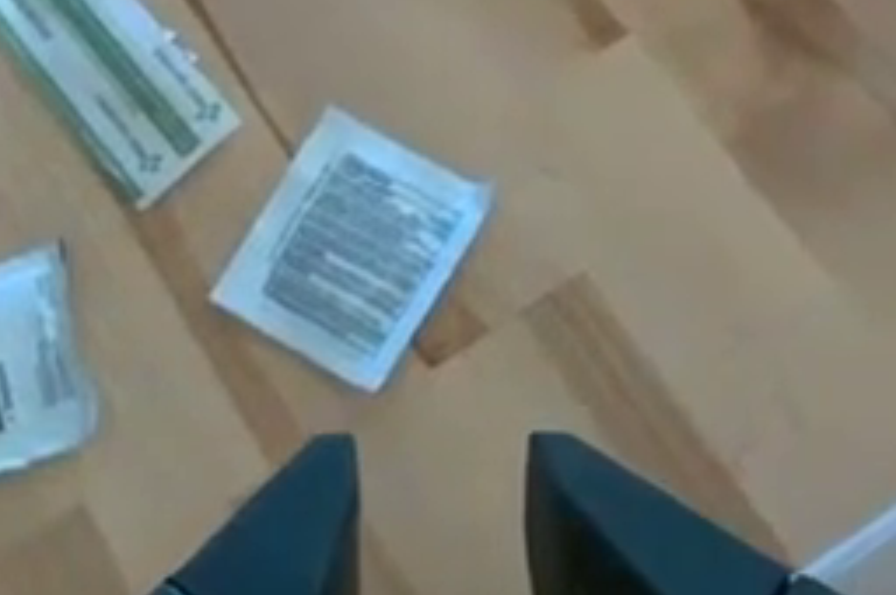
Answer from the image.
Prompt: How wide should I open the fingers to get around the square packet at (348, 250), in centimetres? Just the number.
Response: 4.9

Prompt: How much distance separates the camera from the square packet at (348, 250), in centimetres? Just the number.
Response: 27.8

